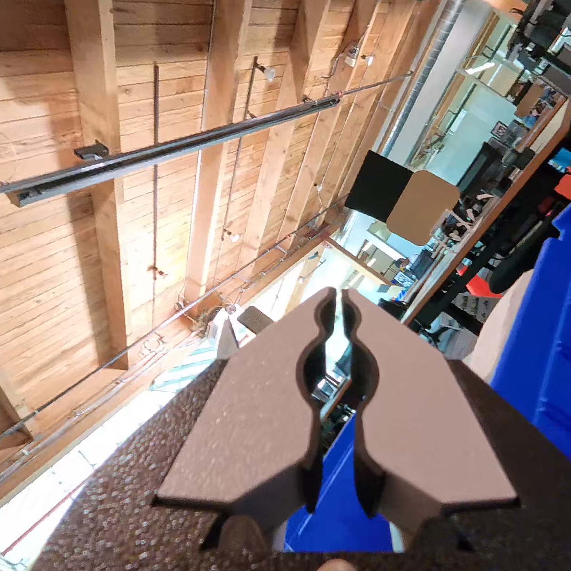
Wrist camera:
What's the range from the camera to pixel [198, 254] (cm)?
Maybe 524.1 centimetres.
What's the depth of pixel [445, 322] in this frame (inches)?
109.4 inches, roughly.
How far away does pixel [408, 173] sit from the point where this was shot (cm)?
Somewhere near 168.3 centimetres.
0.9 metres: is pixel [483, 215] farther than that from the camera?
yep
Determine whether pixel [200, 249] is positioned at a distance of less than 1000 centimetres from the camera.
yep
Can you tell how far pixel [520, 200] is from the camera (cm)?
Its depth is about 143.8 centimetres.
